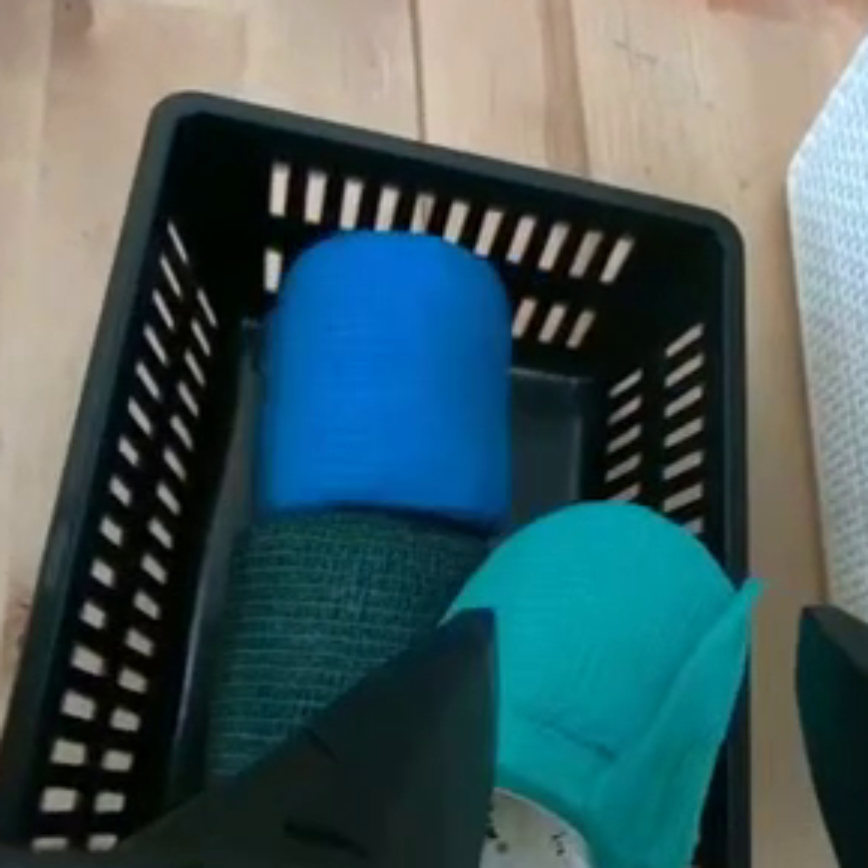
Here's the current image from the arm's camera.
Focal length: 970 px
[request] If the blue roll seen at (x=390, y=327) were slid straight toward the teal bandage roll seen at (x=624, y=615), would it move left or right across the image?
[reply] Right.
[request] Shifting the teal bandage roll seen at (x=624, y=615) which way, right or left in the camera view, would widen the horizontal gap between it and the blue roll seen at (x=390, y=327)?
[reply] Right.
[request] If a horizontal line sweeps up the photo from its bottom edge, which would it touch first, the blue roll seen at (x=390, y=327) or the teal bandage roll seen at (x=624, y=615)?
[reply] The teal bandage roll.
